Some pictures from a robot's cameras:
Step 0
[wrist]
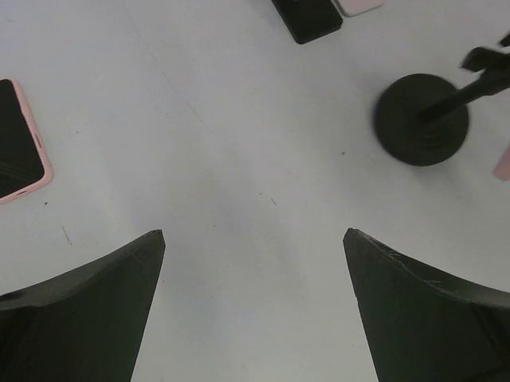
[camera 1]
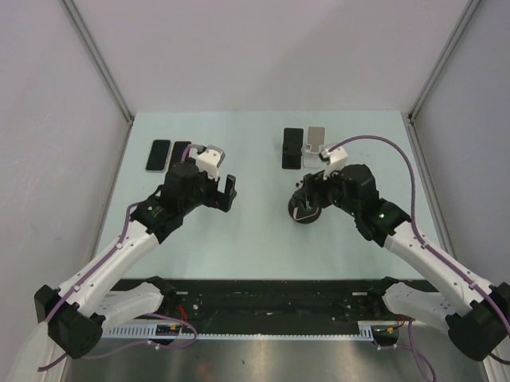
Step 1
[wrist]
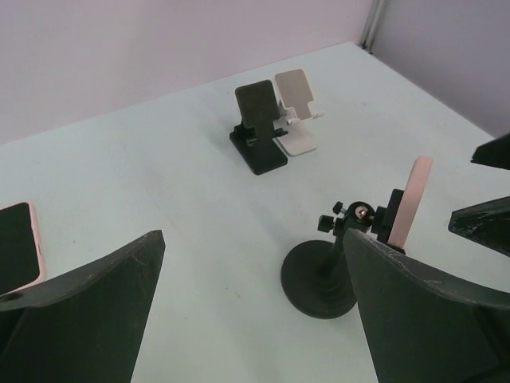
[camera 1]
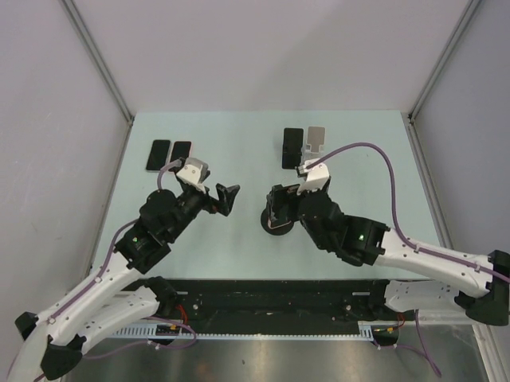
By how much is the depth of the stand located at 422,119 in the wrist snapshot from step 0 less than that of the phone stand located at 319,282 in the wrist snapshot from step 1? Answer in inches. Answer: 2.3
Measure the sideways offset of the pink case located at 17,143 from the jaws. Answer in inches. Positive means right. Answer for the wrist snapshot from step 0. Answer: -11.2
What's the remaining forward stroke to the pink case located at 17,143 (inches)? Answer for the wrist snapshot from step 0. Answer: 7.9
